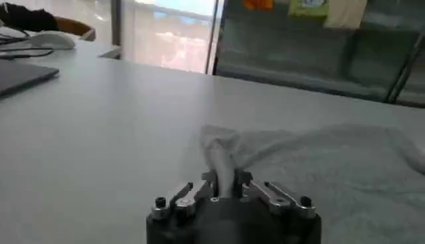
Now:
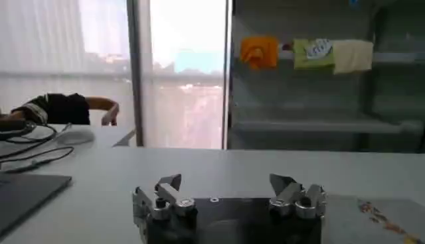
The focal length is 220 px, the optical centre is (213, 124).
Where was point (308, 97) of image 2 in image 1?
[293, 52]
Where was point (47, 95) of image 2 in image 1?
[6, 5]
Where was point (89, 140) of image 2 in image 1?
[68, 48]
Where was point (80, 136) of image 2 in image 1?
[60, 40]
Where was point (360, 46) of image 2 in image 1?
[354, 1]
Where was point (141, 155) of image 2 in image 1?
[129, 69]
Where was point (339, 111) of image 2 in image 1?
[319, 69]
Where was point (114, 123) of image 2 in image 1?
hidden
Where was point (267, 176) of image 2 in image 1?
[255, 98]
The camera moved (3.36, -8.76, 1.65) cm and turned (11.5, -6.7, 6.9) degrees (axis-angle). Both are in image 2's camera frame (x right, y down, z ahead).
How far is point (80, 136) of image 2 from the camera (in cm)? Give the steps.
In image 1: (60, 40)
Lens distortion: small
Corrected for the turn = (60, 40) rotated by (-11.5, 6.7, -6.9) degrees = (96, 107)
Parallax in y = 107 - 136 = -29 px
Pixels from centre = 107 - 124 = -17 px
Depth = (focal length * move down - pixels from centre * move ahead) / parallax = (220 * (-8.76) - (-17) * 1.65) / (-29) = (-1927.2 - (-28.05)) / (-29) = -1899.15 / (-29) = 65.5 cm
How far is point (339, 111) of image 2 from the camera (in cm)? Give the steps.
In image 1: (319, 69)
Lens distortion: small
Corrected for the turn = (319, 69) rotated by (-11.5, 6.7, -6.9) degrees = (343, 98)
Parallax in y = 98 - 111 = -13 px
Pixels from centre = 98 - 124 = -26 px
Depth = (focal length * move down - pixels from centre * move ahead) / parallax = (220 * (-8.76) - (-26) * 1.65) / (-13) = (-1927.2 - (-42.9)) / (-13) = -1884.3 / (-13) = 144.9 cm
